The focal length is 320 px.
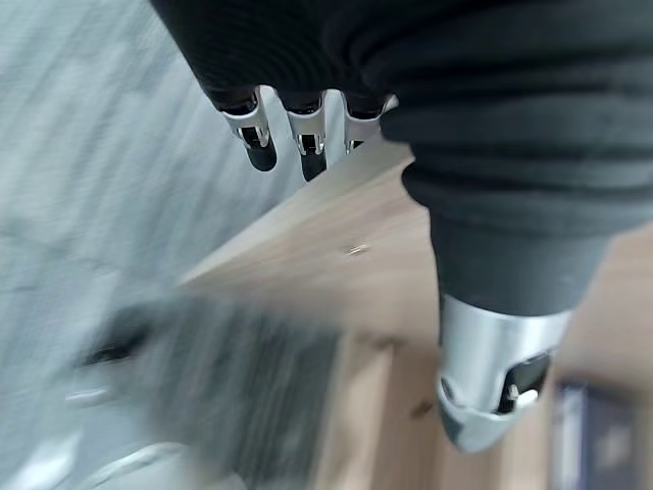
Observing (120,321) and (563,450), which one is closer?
(563,450)

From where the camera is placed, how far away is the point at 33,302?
0.531 meters

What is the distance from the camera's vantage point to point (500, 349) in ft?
0.236

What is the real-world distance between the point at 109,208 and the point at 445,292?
0.689m

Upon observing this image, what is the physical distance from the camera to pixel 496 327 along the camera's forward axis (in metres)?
0.069

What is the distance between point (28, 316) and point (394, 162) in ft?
2.257

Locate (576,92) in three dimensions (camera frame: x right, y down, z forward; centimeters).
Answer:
(3.3, -2.3, 4.3)

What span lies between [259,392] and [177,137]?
22.39 inches

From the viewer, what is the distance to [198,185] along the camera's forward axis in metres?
0.675

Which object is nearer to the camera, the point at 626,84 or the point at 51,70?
the point at 626,84

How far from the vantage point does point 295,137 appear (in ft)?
0.517

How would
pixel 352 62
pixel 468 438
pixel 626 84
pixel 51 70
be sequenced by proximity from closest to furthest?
pixel 626 84
pixel 352 62
pixel 468 438
pixel 51 70

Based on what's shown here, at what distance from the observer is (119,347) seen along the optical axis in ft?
1.907

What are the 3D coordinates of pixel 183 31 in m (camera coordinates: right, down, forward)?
(-0.035, -0.053, 0.074)

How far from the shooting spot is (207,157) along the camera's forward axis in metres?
0.691

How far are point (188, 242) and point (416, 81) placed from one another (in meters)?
0.674

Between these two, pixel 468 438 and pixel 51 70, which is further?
pixel 51 70

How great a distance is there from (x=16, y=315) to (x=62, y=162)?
27.2 cm

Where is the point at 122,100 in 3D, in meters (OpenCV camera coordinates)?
(-0.412, -0.317, 0.627)

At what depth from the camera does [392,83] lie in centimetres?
6.0

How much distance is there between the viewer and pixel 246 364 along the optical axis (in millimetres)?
688

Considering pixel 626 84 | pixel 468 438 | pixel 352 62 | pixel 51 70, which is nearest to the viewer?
pixel 626 84
